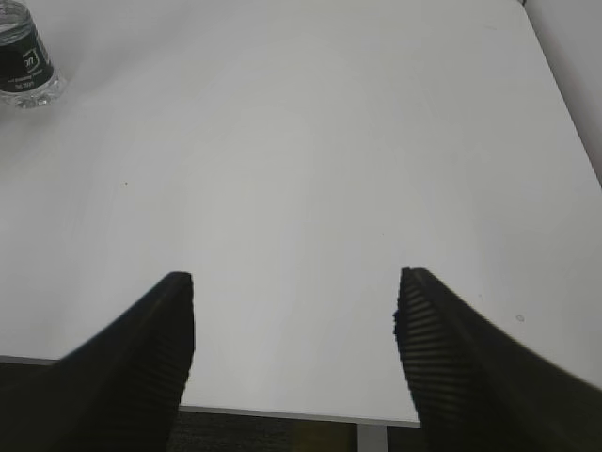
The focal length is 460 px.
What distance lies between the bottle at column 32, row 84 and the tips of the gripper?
44.8 cm
